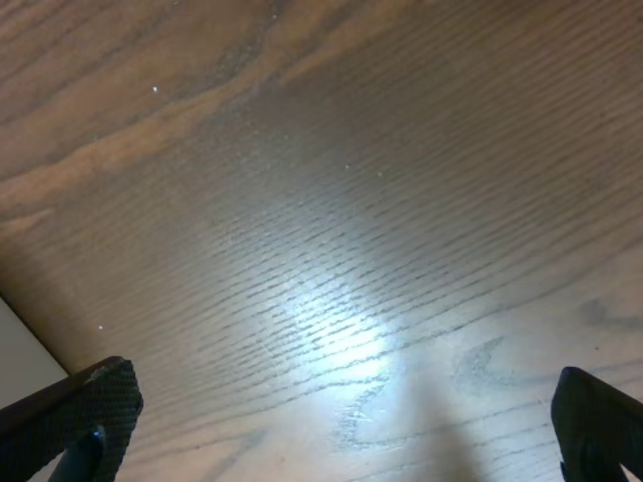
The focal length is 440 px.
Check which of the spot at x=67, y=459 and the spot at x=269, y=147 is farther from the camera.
I think the spot at x=269, y=147.
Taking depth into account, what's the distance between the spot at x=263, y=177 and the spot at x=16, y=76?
Just about 127 mm.
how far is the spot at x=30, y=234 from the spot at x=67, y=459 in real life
It comes to 202 mm.
